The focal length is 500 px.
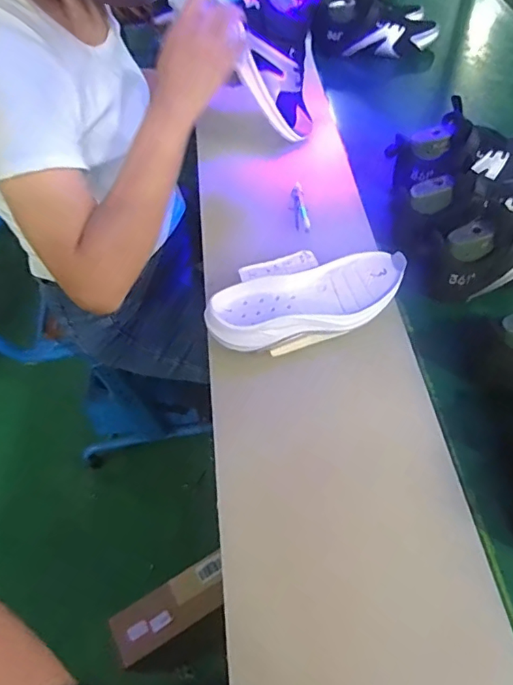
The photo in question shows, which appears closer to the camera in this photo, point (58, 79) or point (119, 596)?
point (58, 79)

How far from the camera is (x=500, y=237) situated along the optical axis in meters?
0.583

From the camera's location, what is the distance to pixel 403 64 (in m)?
0.986

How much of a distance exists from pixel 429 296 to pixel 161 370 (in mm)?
462

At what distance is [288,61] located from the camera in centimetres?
68.3

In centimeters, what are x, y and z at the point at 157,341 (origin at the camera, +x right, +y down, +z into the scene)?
(-16.0, -0.5, 84.8)

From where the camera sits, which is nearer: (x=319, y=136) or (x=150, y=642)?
(x=319, y=136)

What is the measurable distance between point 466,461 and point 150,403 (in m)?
0.767

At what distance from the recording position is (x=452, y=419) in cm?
55.5

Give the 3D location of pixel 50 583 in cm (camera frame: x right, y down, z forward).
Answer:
(-46.4, 54.9, 123.3)

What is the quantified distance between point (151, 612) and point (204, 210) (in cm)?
69.1

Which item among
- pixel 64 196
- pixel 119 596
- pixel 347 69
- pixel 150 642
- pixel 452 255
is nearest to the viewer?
pixel 64 196

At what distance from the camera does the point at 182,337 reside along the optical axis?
84.6 centimetres

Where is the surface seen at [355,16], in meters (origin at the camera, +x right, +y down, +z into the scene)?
(0.201, -0.663, 0.966)

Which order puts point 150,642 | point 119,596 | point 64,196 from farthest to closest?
point 119,596
point 150,642
point 64,196

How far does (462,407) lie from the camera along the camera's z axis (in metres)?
0.552

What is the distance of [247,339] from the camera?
0.559 meters

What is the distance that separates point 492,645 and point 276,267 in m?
0.463

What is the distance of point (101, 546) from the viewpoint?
4.143 ft

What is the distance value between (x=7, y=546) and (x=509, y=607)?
1236 millimetres

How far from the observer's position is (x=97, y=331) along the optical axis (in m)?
0.847

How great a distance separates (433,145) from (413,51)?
0.431 meters

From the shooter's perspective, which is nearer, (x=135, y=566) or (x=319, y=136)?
(x=319, y=136)
